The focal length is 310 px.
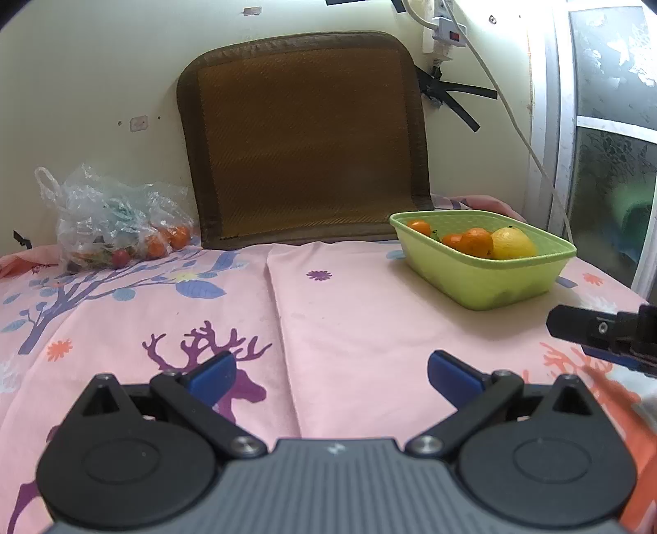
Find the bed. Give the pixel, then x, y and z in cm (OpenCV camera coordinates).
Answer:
[349, 321], at (1.1, 3.0, 23.9)

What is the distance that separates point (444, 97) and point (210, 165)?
40.5 cm

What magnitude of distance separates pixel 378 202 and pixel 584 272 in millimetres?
335

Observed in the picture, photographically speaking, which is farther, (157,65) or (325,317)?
(157,65)

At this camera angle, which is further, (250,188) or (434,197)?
(434,197)

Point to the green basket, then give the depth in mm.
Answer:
(513, 284), 229 mm

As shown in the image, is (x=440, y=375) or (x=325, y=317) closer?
(x=440, y=375)

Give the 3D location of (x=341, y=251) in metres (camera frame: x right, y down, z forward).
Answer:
(0.006, -0.039, 0.377)

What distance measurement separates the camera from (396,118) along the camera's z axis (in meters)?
0.427

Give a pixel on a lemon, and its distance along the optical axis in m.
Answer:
[513, 245], 0.249 m

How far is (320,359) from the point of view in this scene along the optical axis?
0.642ft

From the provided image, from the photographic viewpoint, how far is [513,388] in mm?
77

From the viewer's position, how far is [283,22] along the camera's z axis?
1.121 ft

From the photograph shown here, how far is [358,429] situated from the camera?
0.478 feet

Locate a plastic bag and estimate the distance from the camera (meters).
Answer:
[107,214], 0.347 meters

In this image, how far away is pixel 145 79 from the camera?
33.5 centimetres

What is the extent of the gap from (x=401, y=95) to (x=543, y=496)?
50.9 centimetres

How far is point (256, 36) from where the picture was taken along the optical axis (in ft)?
1.133

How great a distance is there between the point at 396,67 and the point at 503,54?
25.8 centimetres

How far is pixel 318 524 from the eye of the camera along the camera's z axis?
3.8cm

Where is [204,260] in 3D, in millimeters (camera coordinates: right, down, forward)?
(-169, -29, 367)
